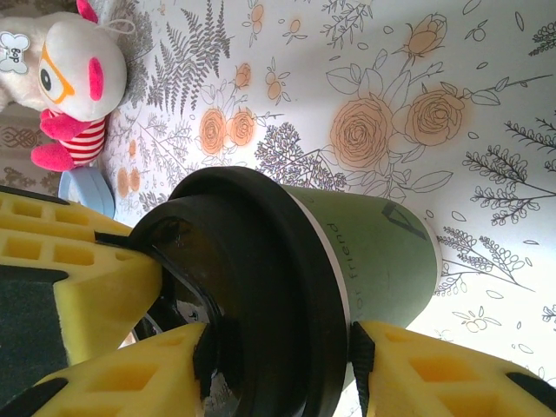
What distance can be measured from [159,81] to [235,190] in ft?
1.032

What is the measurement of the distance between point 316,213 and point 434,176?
9.2 cm

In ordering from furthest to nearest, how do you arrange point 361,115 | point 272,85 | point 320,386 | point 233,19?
point 233,19
point 272,85
point 361,115
point 320,386

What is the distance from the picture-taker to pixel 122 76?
396mm

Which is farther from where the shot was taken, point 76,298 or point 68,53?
point 68,53

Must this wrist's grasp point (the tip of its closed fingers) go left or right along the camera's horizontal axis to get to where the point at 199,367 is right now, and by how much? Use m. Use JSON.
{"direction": "left", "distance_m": 0.020}

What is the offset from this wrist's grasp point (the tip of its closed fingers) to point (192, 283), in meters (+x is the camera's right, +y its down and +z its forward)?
(-0.026, -0.015, 0.000)

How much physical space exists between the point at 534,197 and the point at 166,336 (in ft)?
0.477

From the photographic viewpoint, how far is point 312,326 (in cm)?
7.8

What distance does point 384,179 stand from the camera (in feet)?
0.598

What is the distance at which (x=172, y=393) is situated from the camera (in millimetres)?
60

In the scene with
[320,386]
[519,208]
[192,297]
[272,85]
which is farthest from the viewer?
[272,85]

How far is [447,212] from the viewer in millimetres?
160

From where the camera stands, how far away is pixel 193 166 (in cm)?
31.9

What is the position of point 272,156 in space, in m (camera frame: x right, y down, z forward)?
(-0.006, -0.037, 0.243)

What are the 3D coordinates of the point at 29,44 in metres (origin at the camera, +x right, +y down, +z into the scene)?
(-0.327, -0.213, 0.436)

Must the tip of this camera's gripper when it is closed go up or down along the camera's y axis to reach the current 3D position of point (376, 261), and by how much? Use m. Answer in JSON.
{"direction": "up", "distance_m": 0.019}

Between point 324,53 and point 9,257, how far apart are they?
18.7 cm

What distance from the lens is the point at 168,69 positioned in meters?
0.343

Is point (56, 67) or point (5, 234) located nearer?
point (5, 234)

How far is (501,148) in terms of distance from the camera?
5.62 inches

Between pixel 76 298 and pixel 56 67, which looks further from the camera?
pixel 56 67

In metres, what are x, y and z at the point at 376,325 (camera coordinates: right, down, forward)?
(0.024, 0.030, 0.085)

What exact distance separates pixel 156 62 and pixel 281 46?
0.192 metres

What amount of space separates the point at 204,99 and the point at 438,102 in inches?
8.06

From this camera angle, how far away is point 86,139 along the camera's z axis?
0.439 meters

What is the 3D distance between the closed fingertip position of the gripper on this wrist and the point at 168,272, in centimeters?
4.6
